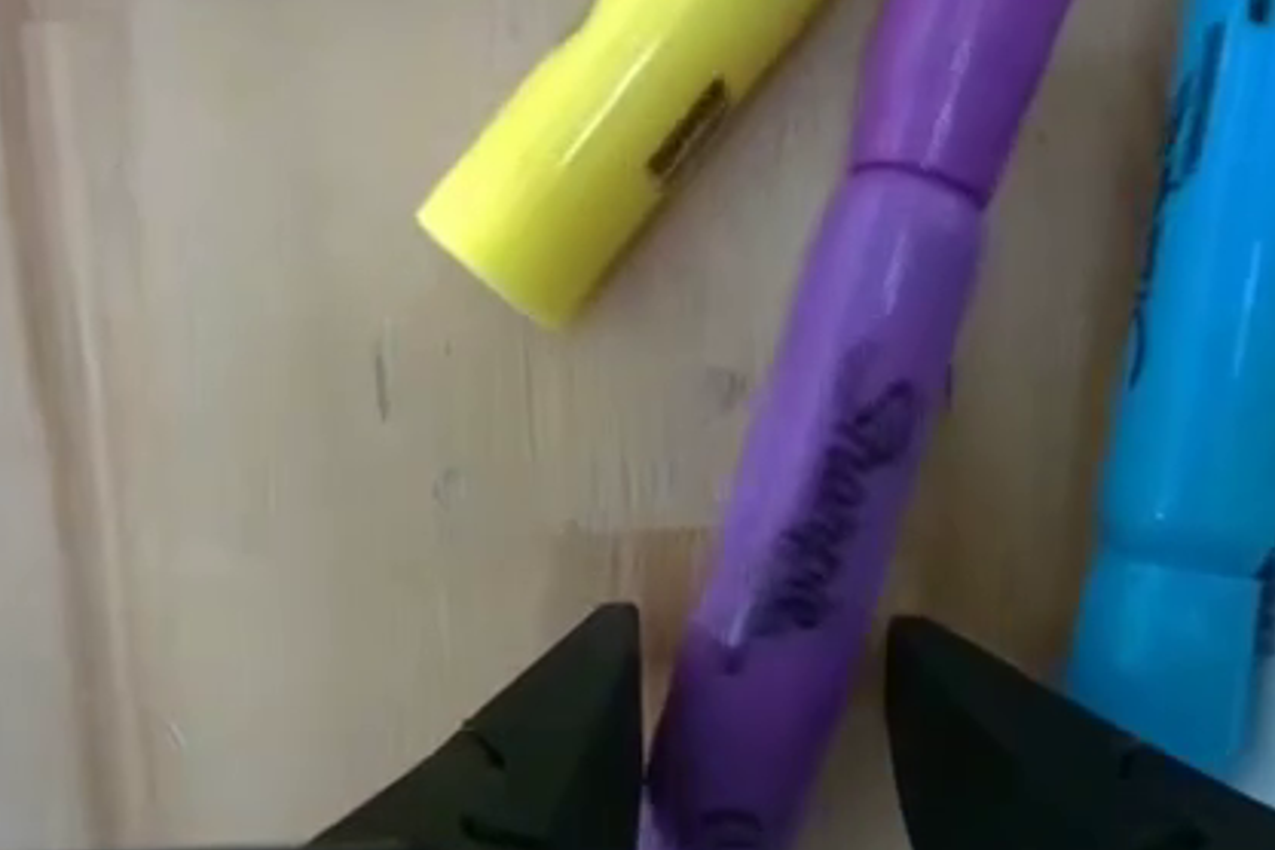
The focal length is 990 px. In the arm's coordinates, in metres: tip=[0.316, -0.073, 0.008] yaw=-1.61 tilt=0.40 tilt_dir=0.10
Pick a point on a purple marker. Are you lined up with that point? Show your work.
Purple marker: pixel (814, 506)
Where the gripper would land: (776, 655)
Gap right in the picture ≈ 0.003 m
Gap up in the picture ≈ 0.016 m
Picture right, in the arm's axes = (cos(yaw), sin(yaw)) = (cos(-1.61), sin(-1.61)) = (-0.039, -0.999)
Picture up, in the arm's axes = (-sin(yaw), cos(yaw)) = (0.999, -0.039)
Move = gap right × picture right + gap up × picture up = 0.003 × (-0.039, -0.999) + 0.016 × (0.999, -0.039) = (0.016, -0.004) m
New position = tip + move = (0.316, -0.073) + (0.016, -0.004) = (0.332, -0.077) m
Distance to move = √(0.016² + (-0.004)²) = 0.016 m
Lined up (within 0.02 m)? 0.016 < 0.02, so yes
